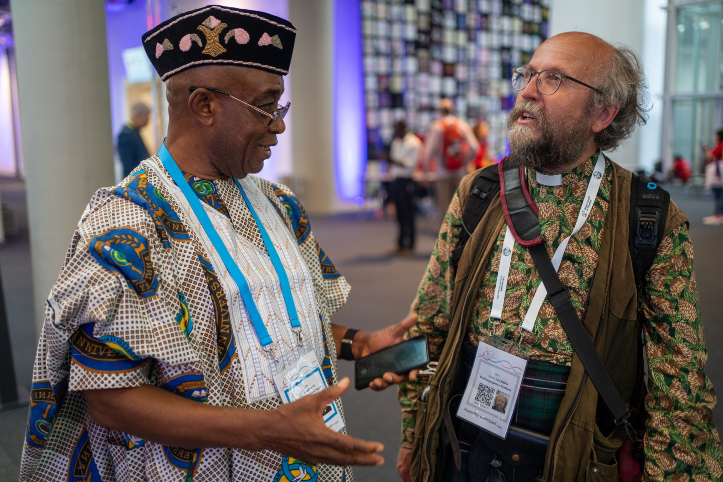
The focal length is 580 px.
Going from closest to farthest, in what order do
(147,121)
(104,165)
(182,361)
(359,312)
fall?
(182,361)
(104,165)
(359,312)
(147,121)

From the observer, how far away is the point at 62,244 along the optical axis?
3352mm

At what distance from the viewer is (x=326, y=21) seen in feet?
37.1

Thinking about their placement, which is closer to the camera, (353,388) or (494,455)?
(494,455)

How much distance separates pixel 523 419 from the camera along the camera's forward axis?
154 centimetres

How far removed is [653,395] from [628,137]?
30.5 inches

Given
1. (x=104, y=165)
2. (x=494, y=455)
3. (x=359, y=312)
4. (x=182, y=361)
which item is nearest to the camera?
(x=182, y=361)

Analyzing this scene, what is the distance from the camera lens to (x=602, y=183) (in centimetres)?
158

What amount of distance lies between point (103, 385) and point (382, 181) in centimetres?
1109

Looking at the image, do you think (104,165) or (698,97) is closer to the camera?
(104,165)

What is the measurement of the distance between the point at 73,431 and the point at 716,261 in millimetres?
7702

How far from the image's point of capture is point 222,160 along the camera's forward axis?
1295mm

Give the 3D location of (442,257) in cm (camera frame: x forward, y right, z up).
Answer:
(176, 25, -5)

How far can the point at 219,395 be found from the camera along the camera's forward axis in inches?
45.5

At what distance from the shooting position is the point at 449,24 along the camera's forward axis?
44.9ft

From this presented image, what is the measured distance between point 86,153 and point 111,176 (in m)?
0.22

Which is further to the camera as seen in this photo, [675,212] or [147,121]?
[147,121]

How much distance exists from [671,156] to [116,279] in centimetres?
2031

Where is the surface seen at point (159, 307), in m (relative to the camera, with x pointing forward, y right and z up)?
(1.07, -0.37, -0.12)

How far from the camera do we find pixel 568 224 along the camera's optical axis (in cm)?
156

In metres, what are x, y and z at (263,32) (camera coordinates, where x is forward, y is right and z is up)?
(1.25, -0.21, 0.45)

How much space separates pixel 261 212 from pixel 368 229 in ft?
28.7

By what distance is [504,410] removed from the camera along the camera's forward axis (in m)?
1.51
